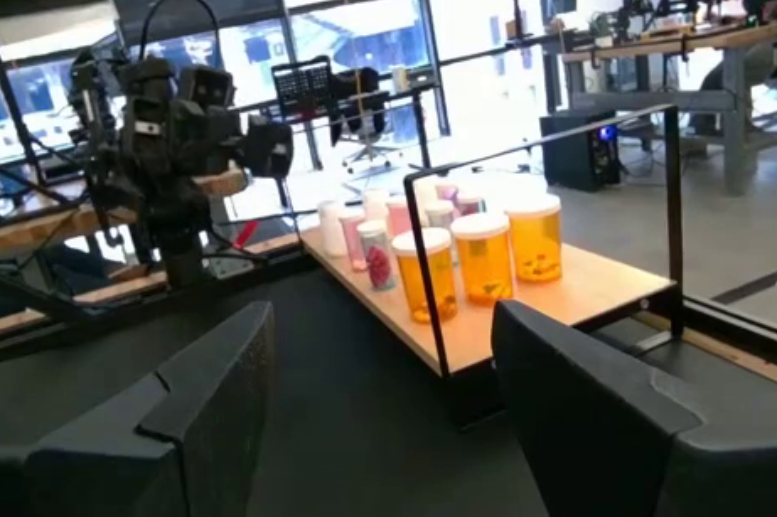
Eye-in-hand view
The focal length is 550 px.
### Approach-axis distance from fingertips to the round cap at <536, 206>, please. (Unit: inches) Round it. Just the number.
13

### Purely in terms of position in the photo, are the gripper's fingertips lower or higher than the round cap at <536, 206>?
lower

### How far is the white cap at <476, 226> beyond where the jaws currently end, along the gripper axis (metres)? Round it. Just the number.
0.31

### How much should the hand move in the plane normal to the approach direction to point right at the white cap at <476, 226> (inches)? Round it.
4 to the right, 4 down

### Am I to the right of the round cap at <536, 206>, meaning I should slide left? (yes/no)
no

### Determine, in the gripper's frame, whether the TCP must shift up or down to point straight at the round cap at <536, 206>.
down

